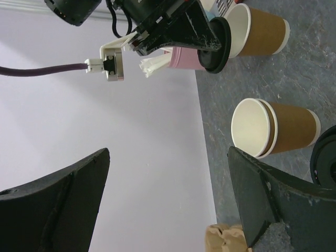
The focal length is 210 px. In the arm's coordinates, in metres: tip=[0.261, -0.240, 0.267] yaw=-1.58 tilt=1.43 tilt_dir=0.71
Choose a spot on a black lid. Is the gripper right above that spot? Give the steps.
Black lid: at (326, 160)
Spot straight below the gripper: (331, 145)
Offset right in the image ~ -0.003 m
Offset up in the image ~ -0.014 m
Image right, in the arm's axes = (cos(yaw), sin(yaw)) = (cos(-1.58), sin(-1.58)) = (-0.009, -1.000)
Image up, in the arm's axes = (-sin(yaw), cos(yaw)) = (1.000, -0.009)
Move = offset right * image right + offset up * image up = -0.003 * (-0.009, -1.000) + (-0.014) * (1.000, -0.009) = (-0.014, 0.003) m
New position = tip + move = (0.261, -0.240) + (-0.014, 0.003) = (0.247, -0.237) m
Length of the move = sqrt((-0.014)**2 + 0.003**2) = 0.014 m
Lined up (within 0.02 m)? 0.014 < 0.02, so yes
